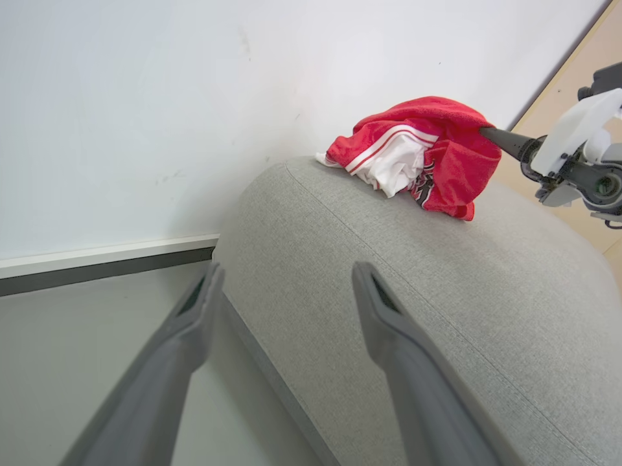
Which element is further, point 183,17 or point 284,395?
point 284,395

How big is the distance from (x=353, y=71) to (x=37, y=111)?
0.519m

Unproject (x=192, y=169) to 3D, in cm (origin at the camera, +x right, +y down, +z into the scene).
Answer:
(-20.1, -10.8, 52.4)

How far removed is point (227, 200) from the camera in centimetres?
62.8

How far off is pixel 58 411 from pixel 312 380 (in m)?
0.327

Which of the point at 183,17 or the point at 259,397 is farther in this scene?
the point at 259,397

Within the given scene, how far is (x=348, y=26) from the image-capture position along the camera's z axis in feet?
1.800

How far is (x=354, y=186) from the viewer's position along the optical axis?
1.437 ft

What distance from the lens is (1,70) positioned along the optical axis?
0.934 feet

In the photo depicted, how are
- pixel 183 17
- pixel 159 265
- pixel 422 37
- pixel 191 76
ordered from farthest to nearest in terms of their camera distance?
pixel 422 37 > pixel 159 265 > pixel 191 76 > pixel 183 17

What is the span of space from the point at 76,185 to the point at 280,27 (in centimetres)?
36.8

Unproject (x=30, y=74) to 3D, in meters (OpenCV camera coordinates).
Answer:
(-0.296, -0.169, 0.303)

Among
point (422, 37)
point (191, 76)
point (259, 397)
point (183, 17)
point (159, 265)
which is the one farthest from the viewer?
point (422, 37)

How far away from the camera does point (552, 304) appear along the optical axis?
0.387 meters

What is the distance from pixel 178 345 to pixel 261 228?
36.7 cm

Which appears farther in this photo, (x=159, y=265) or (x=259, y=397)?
(x=159, y=265)

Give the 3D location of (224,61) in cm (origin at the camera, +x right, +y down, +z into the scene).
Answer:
(-12.2, -24.2, 44.2)

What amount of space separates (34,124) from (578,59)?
1691 millimetres

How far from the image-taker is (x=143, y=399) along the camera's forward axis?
0.058 metres

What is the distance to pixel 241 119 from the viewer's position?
52.5 cm

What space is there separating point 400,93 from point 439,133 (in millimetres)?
385

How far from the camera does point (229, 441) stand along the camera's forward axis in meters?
0.432

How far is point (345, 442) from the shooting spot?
36.9 cm
